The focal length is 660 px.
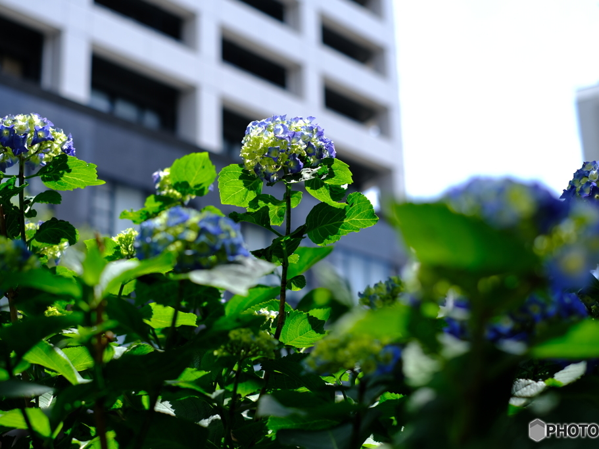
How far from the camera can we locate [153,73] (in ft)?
69.4

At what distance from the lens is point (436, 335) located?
2.39ft

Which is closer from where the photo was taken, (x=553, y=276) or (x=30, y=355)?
(x=553, y=276)

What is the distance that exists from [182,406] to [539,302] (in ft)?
2.56

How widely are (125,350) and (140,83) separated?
2149cm

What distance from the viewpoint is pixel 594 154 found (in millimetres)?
18163

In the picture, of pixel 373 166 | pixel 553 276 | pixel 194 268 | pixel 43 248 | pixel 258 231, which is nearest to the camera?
pixel 553 276

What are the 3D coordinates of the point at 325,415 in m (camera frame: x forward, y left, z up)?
(0.89, -0.04, -0.26)

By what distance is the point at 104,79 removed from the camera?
68.7 feet

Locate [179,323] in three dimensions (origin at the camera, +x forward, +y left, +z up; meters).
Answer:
(1.18, 0.21, -0.18)

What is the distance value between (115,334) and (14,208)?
1.91 ft

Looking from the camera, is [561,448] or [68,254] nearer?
[561,448]

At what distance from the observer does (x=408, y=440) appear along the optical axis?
69 cm

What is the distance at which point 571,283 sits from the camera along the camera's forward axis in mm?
648

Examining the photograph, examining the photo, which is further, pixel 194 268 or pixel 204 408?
pixel 204 408

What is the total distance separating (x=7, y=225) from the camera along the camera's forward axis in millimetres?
1521

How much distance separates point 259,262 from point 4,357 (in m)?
0.49

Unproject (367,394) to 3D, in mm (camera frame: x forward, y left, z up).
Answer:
(881, -92, -229)

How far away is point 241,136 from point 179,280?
2305 centimetres

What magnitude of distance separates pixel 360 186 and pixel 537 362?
26.5m

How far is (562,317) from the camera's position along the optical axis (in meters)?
0.80

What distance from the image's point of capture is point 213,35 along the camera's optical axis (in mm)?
23024

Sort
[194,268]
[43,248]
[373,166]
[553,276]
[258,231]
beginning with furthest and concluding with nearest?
[373,166]
[258,231]
[43,248]
[194,268]
[553,276]
